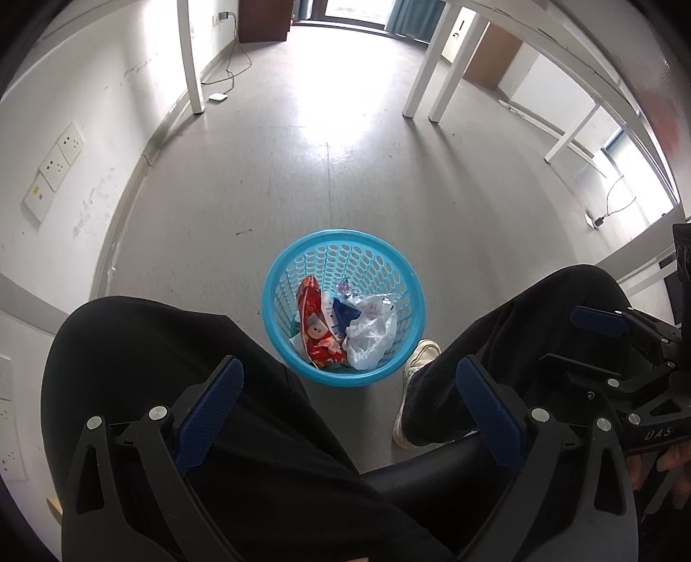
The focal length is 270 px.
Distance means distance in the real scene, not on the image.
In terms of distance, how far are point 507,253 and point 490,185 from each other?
0.36 meters

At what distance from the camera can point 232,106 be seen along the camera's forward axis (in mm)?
934

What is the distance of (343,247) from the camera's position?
492 millimetres

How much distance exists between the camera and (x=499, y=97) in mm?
1710

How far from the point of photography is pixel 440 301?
2.419 ft

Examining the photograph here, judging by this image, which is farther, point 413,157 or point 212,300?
point 413,157

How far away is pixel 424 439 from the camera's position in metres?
0.45

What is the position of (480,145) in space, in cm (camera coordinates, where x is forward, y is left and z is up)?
(115.2, -71.0, 75.6)

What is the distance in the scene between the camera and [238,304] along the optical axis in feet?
2.06

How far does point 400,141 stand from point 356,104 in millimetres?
328

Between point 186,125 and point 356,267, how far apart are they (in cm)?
103.3

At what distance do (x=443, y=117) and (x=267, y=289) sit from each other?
4.549 feet

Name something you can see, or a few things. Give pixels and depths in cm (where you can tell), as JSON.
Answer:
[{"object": "crumpled clear plastic bag", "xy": [372, 333]}, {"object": "white shoe", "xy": [417, 359]}, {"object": "blue perforated plastic basket", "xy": [281, 277], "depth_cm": 44.2}, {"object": "blue-and-white packet", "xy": [341, 314], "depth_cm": 53.4}, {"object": "white adapter", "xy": [218, 97], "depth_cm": 94.1}, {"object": "red snack wrapper", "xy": [315, 329], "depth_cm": 48.8}]

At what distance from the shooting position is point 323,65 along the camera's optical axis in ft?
4.04

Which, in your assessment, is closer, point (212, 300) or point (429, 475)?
point (429, 475)

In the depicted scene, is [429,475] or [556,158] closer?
[429,475]

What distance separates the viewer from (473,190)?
969 mm

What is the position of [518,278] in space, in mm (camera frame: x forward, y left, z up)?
(840, -630, 31)
